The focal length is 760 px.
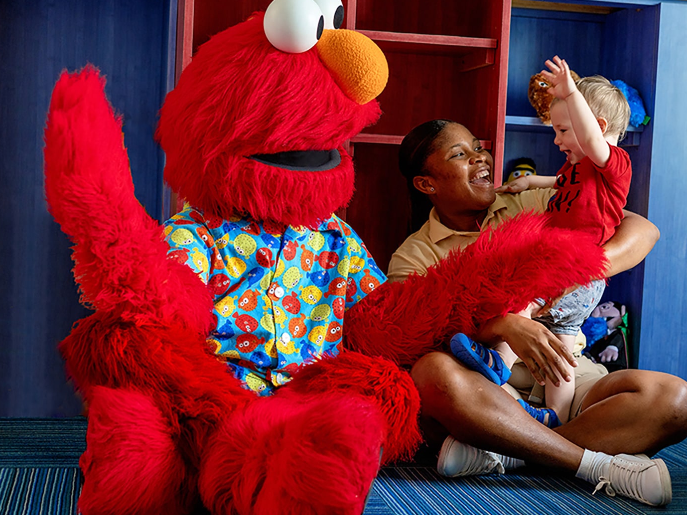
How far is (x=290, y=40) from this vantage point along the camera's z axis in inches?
50.7

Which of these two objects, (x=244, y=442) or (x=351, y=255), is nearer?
(x=244, y=442)

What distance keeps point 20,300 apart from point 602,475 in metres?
1.70

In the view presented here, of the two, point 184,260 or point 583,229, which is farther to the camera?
point 583,229

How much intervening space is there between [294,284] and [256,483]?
1.35ft

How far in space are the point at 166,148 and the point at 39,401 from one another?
1.26 meters

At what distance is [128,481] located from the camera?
1122mm

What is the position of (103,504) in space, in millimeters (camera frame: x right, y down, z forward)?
(-357, 369, 1141)

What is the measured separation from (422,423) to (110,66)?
56.4 inches

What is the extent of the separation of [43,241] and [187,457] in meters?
1.30

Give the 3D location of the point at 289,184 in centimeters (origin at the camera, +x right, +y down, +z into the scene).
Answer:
(-9, -13, 132)

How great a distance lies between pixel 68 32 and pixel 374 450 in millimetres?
1713

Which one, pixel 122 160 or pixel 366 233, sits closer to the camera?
pixel 122 160

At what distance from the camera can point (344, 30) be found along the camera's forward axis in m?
1.37

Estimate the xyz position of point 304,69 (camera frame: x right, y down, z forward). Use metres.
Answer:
(-0.07, -0.32, 1.31)

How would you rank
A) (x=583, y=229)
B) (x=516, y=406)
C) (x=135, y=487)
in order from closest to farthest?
(x=135, y=487), (x=516, y=406), (x=583, y=229)

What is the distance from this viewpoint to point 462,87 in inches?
87.4

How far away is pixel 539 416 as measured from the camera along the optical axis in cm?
162

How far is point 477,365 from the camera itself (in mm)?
1428

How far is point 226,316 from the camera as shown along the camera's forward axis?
1.35m

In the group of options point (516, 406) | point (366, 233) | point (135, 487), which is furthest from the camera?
point (366, 233)

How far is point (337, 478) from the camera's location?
103cm

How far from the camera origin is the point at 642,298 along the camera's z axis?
2232mm
